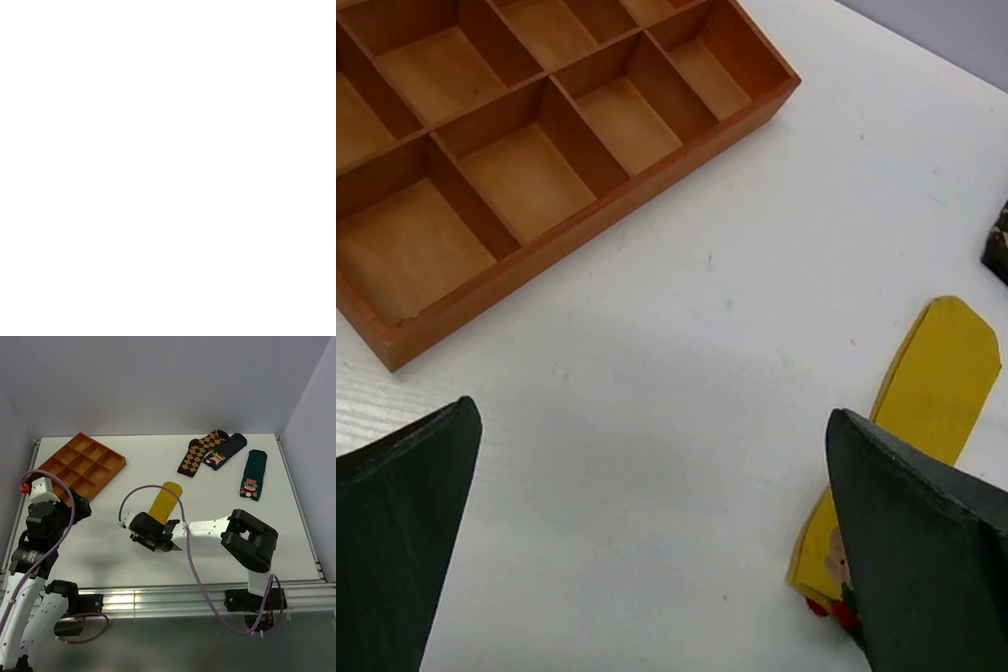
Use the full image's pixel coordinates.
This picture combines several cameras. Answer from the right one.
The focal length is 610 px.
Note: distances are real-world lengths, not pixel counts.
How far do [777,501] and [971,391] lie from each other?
0.200 m

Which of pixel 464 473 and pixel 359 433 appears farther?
pixel 359 433

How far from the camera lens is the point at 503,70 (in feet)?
1.312

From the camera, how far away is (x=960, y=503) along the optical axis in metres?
0.086

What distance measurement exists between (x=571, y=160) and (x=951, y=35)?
16.50 inches

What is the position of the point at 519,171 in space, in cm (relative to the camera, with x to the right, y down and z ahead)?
(-9.9, -10.6, 39.2)

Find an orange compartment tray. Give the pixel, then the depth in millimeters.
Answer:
[603, 223], 387 millimeters

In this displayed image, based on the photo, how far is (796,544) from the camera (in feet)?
1.269

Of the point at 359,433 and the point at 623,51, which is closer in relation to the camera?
the point at 359,433

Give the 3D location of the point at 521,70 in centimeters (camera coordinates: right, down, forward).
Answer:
(-9.6, -17.0, 38.7)

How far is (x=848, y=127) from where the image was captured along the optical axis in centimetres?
52.2

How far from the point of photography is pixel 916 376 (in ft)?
1.501

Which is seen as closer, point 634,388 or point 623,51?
point 634,388

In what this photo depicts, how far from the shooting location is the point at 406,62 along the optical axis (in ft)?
1.267

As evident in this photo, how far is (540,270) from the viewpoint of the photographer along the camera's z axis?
14.68 inches

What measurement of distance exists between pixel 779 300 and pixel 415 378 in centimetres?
24.9

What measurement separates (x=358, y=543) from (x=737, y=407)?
0.322 meters

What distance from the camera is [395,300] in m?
0.341
